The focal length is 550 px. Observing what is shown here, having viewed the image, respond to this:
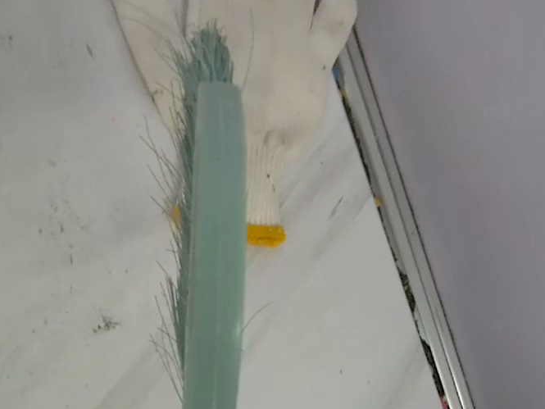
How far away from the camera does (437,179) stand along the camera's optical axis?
0.427 metres

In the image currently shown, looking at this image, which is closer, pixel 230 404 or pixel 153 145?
pixel 230 404

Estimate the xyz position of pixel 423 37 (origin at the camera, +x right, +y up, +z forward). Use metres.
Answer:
(0.102, 0.108, 0.405)

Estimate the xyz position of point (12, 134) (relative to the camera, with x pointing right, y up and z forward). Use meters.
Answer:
(-0.131, 0.033, 0.267)

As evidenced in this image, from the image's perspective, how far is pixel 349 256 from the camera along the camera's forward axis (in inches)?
14.15

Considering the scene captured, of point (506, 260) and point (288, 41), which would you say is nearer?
point (288, 41)

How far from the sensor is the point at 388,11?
0.422 metres

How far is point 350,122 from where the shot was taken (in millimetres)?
399

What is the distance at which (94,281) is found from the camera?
27.6cm

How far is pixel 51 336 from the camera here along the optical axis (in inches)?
10.27

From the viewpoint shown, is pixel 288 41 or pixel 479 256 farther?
pixel 479 256

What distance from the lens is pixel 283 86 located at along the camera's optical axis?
34.6 cm

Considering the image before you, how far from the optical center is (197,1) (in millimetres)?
324

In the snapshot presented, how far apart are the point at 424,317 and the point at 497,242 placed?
69 millimetres

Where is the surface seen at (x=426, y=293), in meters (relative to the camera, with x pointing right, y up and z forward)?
(0.116, -0.065, 0.439)

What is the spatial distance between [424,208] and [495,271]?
6.7cm

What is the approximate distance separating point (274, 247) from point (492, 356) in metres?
0.209

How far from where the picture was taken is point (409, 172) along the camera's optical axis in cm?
44.3

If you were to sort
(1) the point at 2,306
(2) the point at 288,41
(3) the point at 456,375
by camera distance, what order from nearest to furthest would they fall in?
1. (1) the point at 2,306
2. (2) the point at 288,41
3. (3) the point at 456,375

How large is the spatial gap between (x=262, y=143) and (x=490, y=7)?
0.162m

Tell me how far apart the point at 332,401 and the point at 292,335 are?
0.046 m

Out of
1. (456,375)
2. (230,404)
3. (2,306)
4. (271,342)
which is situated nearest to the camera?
(230,404)

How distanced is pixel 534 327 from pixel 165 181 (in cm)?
26.9
